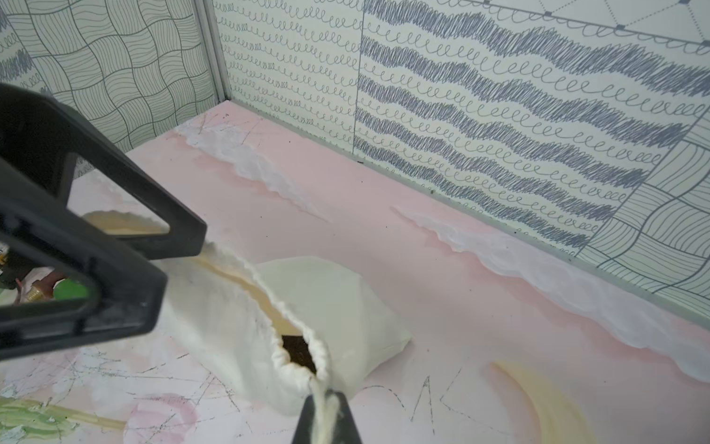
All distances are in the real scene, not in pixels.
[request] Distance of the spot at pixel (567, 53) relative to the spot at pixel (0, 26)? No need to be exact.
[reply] 30 in
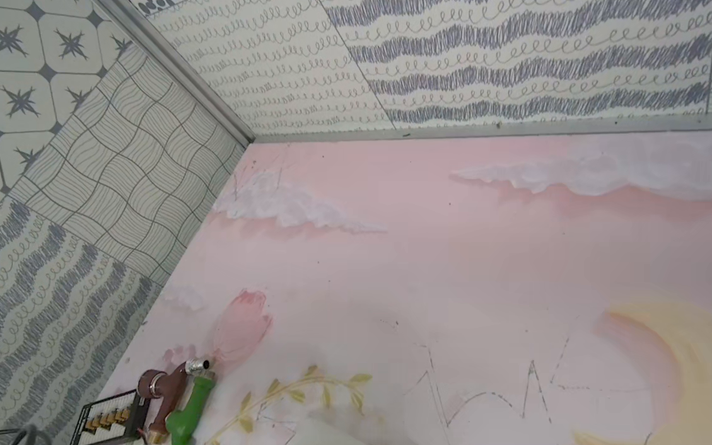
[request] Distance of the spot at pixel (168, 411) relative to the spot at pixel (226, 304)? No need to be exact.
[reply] 6 in
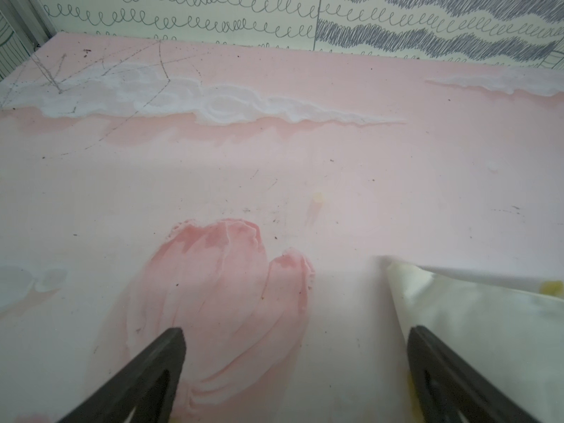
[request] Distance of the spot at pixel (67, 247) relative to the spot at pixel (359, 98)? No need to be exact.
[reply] 12 in
